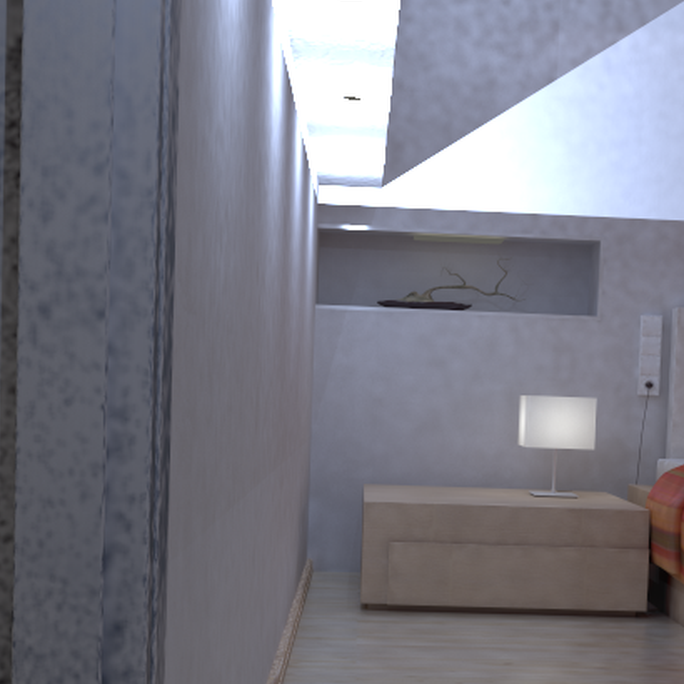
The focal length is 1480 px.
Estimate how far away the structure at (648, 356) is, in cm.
535.2
